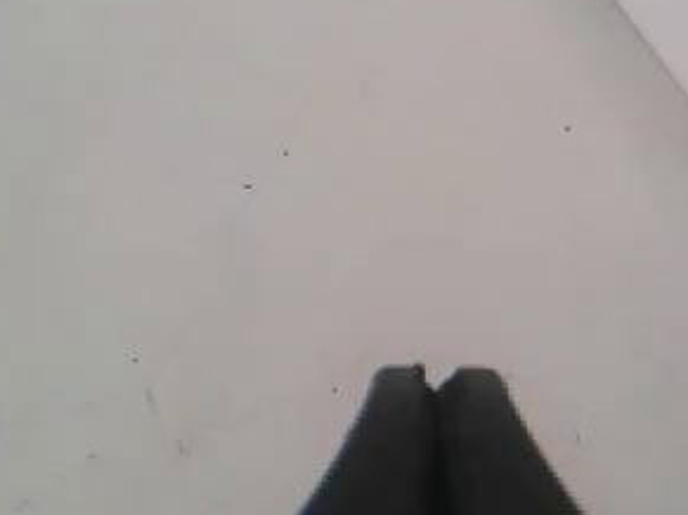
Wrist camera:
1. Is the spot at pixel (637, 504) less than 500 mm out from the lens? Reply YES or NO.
YES.
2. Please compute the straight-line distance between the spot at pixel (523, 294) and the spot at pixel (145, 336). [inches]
About 3.6 in.
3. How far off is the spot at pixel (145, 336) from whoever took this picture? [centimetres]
About 28.8 cm.
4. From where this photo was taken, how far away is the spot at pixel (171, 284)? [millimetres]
About 298 mm.
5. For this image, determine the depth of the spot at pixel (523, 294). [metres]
About 0.279 m.
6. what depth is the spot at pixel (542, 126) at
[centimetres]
About 31.7 cm.
